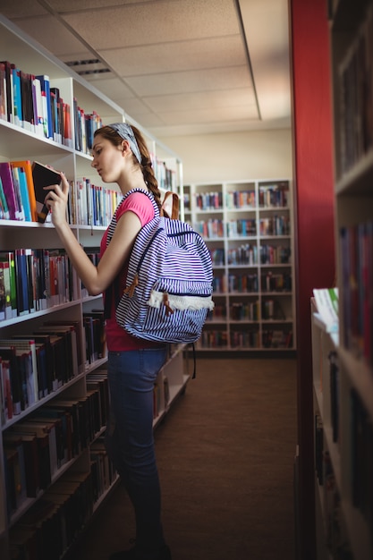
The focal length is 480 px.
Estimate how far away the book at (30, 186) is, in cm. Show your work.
Opposite edges: (14, 161), (36, 220)
Real size ≈ 23.2 cm
Size in the image = sqrt((36 - 14)^2 + (220 - 161)^2) = 63 px
Distance = focal length * real size / size in the image = 480 * 23.2 / 63 = 176.8 cm
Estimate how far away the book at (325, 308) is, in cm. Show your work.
Opposite edges: (327, 288), (329, 332)
Real size ≈ 11.6 cm
Size in the image = sqrt((329 - 327)^2 + (332 - 288)^2) = 44 px
Distance = focal length * real size / size in the image = 480 * 11.6 / 44 = 126.5 cm
